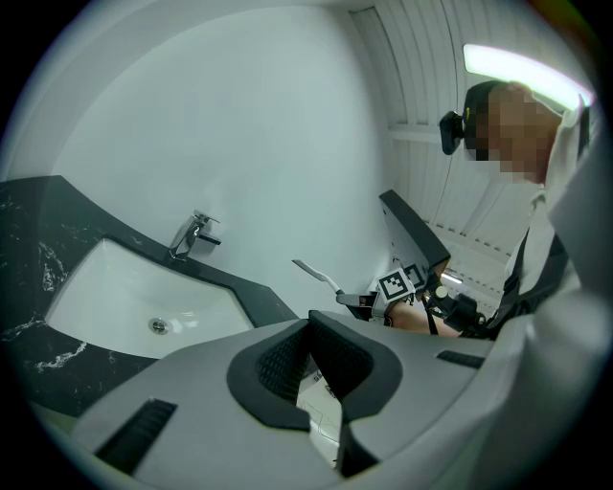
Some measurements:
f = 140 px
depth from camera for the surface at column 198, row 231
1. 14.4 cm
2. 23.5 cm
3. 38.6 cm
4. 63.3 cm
3
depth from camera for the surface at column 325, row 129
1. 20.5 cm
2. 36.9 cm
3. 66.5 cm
3
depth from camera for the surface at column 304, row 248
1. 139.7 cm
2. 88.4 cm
2
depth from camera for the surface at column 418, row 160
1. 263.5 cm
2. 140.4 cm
2
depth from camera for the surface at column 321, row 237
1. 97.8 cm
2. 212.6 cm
1
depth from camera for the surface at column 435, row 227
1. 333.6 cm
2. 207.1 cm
2
